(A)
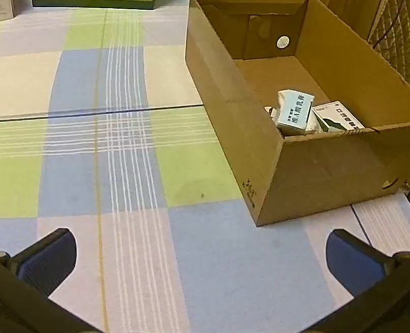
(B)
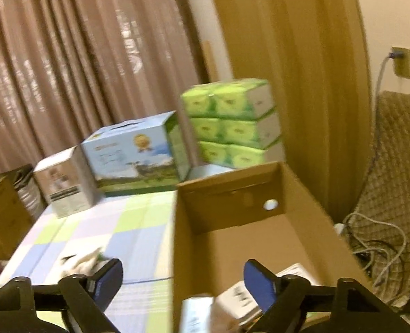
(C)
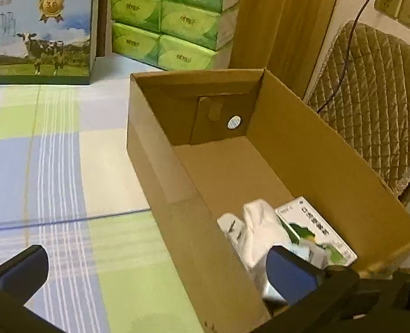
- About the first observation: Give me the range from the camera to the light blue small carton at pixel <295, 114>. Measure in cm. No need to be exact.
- I'd say 34cm.
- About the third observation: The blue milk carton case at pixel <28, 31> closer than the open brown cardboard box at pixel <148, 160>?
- no
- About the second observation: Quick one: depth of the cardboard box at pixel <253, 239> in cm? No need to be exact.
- Somewhere near 50cm.
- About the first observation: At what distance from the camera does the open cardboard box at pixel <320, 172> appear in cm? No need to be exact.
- I'd say 38cm.
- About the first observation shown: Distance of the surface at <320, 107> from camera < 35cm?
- no
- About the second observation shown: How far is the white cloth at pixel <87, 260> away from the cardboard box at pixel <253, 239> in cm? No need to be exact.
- Around 35cm, point to point.
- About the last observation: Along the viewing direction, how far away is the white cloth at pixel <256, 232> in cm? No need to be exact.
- It's about 33cm away.
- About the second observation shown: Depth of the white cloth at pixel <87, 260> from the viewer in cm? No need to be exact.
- About 48cm.
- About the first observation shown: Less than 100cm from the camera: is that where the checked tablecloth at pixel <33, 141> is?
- yes
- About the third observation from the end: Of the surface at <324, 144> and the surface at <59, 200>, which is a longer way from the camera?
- The surface at <59, 200> is deeper.
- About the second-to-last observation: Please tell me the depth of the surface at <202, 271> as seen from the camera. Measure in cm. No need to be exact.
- 45cm.
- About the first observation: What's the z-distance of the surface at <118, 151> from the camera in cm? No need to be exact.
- The depth is 48cm.
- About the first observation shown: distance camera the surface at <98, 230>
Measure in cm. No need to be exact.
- I'd say 40cm.
